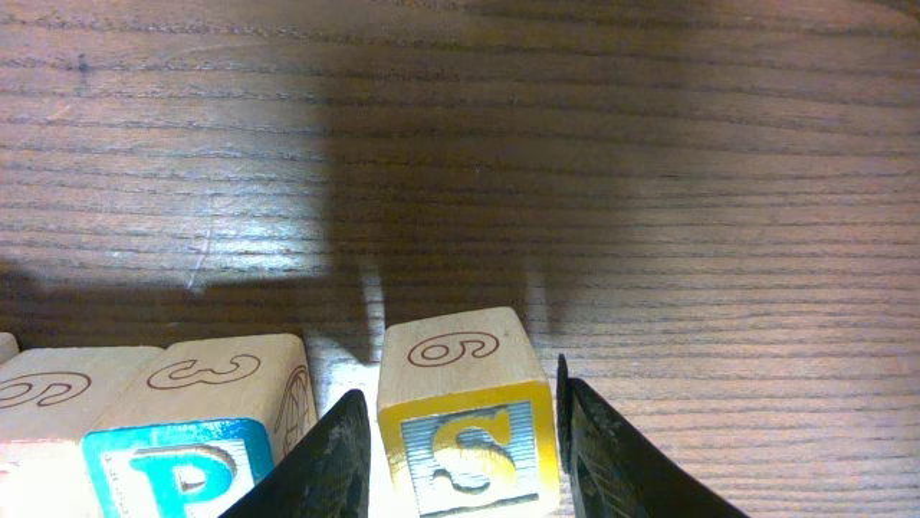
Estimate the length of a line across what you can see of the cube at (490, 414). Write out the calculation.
Actual size ≈ 2.9 cm
Edges: (380, 426), (550, 408)
Size in the image = √((550 − 380)² + (426 − 408)²) = 171 px
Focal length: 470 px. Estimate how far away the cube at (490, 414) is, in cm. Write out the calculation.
Distance = focal length × actual size ÷ size in the image = 470 × 2.9 ÷ 171 = 8.0 cm
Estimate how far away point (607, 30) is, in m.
0.091
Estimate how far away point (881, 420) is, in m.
0.127
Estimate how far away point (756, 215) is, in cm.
10.5
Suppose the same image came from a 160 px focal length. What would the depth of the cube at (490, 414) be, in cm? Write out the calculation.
Distance = focal length × actual size ÷ size in the image = 160 × 2.9 ÷ 171 = 2.7 cm
